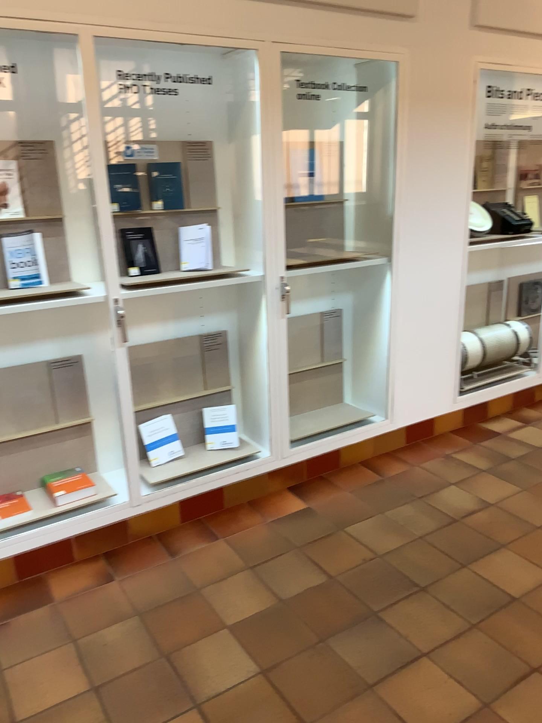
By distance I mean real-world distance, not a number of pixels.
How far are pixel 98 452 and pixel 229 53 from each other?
197cm

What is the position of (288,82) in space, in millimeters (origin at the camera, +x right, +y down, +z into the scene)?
(95, -1428, 3156)

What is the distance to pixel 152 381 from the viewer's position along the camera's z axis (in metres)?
3.07

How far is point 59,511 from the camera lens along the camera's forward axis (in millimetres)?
2682

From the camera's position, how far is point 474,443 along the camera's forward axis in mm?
3645

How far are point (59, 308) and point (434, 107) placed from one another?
2200 mm

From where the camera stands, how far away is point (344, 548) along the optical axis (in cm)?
266

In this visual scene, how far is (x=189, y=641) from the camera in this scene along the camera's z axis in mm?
2150

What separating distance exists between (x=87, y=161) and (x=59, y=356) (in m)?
0.89

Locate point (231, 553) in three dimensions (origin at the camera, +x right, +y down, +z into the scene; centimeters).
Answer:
(-17, 88, 265)

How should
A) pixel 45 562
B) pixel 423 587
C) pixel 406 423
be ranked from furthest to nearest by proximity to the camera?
pixel 406 423, pixel 45 562, pixel 423 587

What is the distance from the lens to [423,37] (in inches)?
120

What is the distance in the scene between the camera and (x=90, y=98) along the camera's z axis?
2.56 meters

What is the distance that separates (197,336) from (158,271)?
488 millimetres

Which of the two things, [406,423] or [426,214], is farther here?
[406,423]

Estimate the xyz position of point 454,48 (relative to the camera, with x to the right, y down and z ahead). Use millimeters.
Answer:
(977, -1615, 3174)

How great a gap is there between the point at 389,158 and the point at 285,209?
0.61 meters

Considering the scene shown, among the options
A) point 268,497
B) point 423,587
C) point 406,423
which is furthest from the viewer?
point 406,423

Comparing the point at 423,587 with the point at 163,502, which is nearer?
the point at 423,587

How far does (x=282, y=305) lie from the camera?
3025mm

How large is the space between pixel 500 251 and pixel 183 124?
99.5 inches

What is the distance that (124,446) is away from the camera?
268cm

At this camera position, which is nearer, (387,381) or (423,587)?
(423,587)
